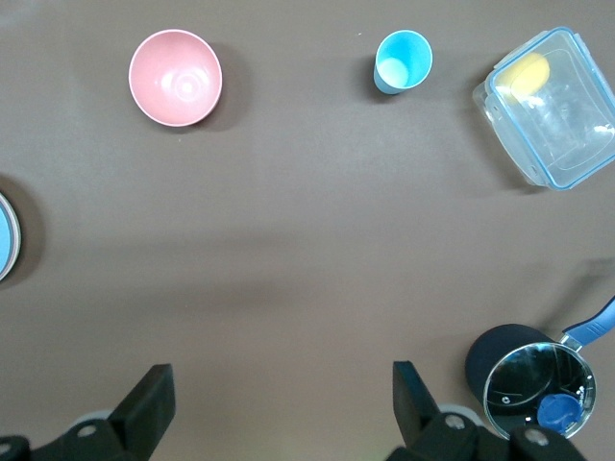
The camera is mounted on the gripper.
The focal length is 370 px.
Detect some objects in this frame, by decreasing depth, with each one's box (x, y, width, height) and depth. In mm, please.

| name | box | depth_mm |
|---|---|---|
| blue round lid | [0, 194, 20, 86] | 586 |
| pink bowl | [129, 30, 93, 97] | 574 |
| blue cup | [374, 30, 58, 64] | 559 |
| blue plastic object | [563, 297, 52, 50] | 549 |
| clear plastic container | [474, 27, 141, 163] | 518 |
| blue round lid | [537, 394, 45, 40] | 517 |
| yellow object | [496, 53, 54, 49] | 511 |

